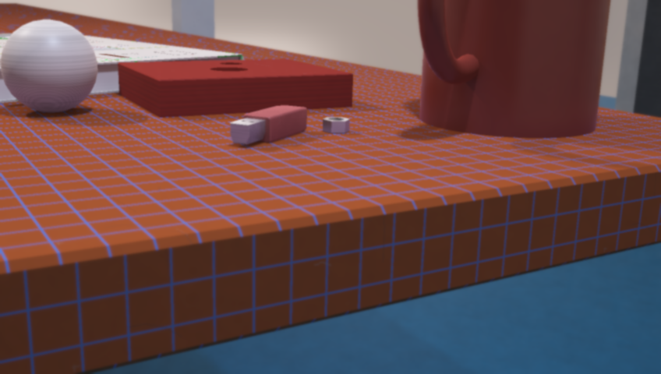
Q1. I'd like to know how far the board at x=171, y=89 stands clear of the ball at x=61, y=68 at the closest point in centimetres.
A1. 2.0

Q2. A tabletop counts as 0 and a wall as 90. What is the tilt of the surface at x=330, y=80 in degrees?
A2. 90

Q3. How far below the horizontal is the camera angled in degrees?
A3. 15

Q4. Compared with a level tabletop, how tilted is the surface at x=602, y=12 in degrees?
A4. 90

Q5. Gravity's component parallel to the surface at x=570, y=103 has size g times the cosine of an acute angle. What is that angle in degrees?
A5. 0

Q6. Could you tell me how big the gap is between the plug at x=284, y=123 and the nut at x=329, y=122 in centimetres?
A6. 0.6

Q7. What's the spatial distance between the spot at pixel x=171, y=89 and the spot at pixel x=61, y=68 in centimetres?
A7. 4.5

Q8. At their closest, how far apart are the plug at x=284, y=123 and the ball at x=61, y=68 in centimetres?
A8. 8.4

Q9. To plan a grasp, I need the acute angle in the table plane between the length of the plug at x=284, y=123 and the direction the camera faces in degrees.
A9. 25

